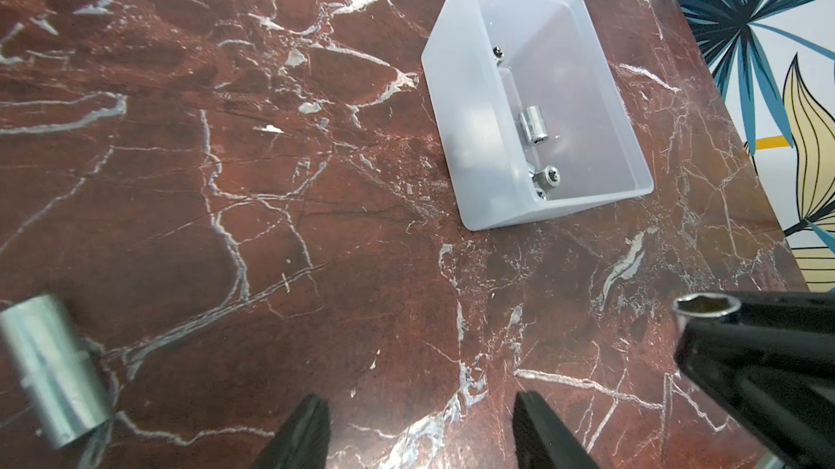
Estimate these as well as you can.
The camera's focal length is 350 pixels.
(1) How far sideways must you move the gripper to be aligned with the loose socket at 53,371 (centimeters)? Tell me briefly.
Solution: It's 12.5 centimetres to the left.
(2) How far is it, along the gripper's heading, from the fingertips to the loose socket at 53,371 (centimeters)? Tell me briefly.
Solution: It's 2.0 centimetres.
